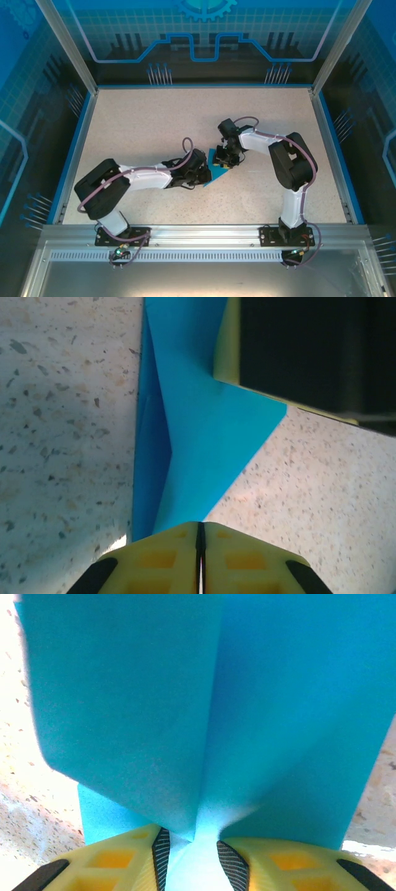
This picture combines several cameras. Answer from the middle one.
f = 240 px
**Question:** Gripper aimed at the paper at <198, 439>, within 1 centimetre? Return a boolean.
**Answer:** False

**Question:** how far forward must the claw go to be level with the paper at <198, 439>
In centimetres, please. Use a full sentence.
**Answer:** The approach depth from the fingertips to the paper at <198, 439> is about 4.0 centimetres.

